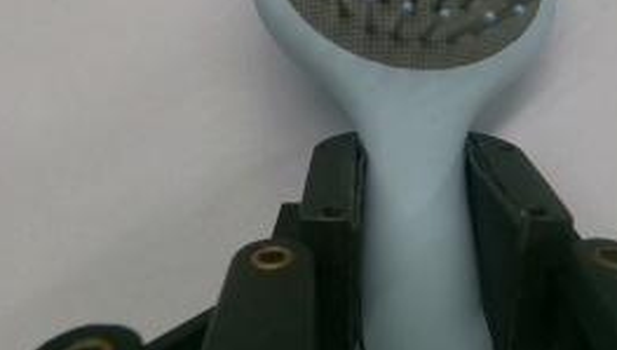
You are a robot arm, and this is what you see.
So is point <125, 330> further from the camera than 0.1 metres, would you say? No.
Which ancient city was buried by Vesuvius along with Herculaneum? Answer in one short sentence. Pompeii was buried along with Herculaneum.
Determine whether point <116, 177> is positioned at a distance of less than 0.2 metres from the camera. Yes.
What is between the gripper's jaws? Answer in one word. Hairbrush
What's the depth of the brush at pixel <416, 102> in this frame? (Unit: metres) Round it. 0.09 metres.
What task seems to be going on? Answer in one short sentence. The gripper seems to be grasping a hairbrush by its handle.
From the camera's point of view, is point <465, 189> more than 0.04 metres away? Yes.
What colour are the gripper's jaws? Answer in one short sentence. The gripper's jaws are black.
